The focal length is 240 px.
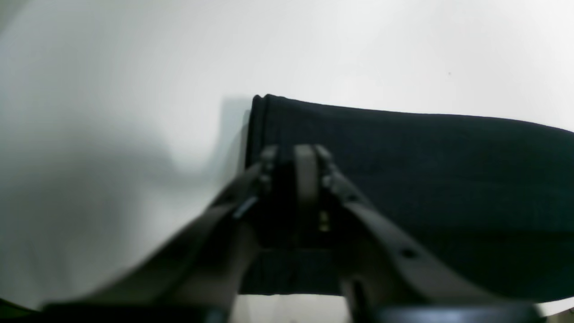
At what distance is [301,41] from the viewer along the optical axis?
0.23 metres

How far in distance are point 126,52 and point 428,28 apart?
287mm

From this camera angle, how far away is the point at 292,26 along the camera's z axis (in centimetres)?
23.2

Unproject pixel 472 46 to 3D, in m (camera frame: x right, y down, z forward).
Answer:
(0.181, -0.118, 0.241)

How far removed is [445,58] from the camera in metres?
0.24

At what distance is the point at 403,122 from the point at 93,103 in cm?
27.3

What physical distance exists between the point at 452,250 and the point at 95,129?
1.055 feet

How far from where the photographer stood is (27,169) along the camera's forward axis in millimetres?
200

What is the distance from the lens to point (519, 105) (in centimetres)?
23.8

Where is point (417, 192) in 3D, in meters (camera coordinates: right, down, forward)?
(0.109, 0.025, 0.210)

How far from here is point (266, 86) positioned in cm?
22.2

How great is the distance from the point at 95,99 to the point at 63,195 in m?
0.09

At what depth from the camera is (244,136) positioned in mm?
213

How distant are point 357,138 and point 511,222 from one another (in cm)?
15.7

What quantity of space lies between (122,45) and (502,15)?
37.7 cm

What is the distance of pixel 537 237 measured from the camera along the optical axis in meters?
0.21

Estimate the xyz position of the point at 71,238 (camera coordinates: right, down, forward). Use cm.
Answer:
(-17.8, 6.0, 19.4)

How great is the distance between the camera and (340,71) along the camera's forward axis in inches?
9.08
